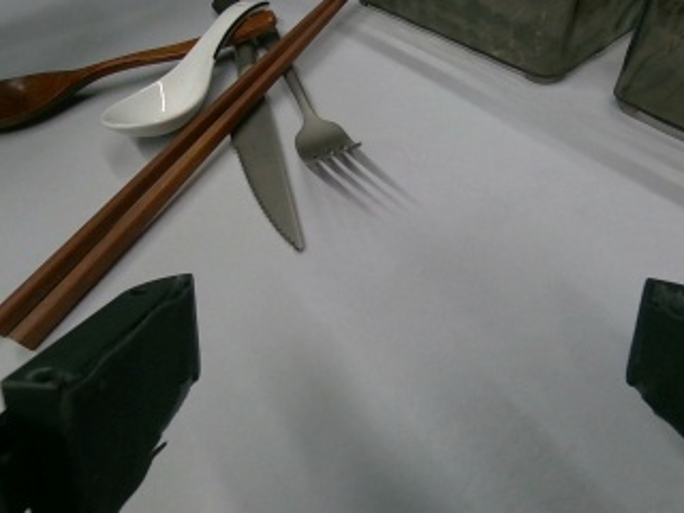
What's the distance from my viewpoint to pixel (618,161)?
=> 17.1 centimeters
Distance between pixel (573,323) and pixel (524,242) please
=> 3.3 centimeters
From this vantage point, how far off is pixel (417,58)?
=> 23.7 centimeters
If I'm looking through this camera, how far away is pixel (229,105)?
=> 22.7 centimeters
